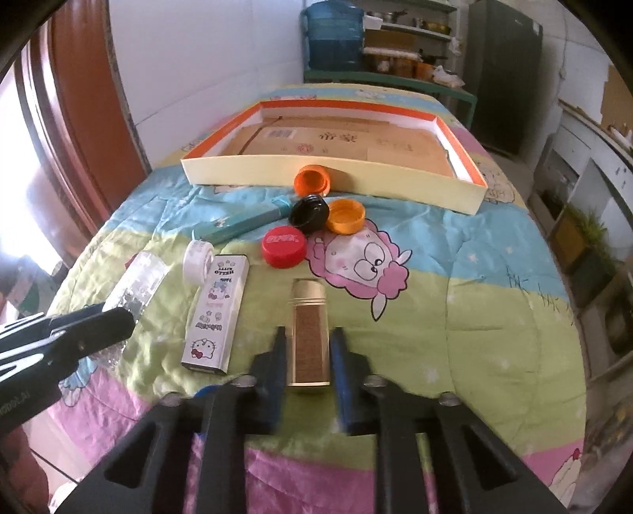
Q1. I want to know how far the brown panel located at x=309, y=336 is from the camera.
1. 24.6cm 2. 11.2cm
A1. 2

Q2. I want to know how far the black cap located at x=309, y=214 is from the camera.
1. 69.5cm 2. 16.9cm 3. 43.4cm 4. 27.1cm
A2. 2

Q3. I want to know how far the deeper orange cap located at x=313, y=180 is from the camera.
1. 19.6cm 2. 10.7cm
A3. 1

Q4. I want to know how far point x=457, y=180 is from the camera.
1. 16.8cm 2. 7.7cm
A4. 1

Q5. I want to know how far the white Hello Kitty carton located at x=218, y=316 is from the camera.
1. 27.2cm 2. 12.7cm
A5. 2

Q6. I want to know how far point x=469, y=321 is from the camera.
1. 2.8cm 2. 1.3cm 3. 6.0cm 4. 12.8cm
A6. 4

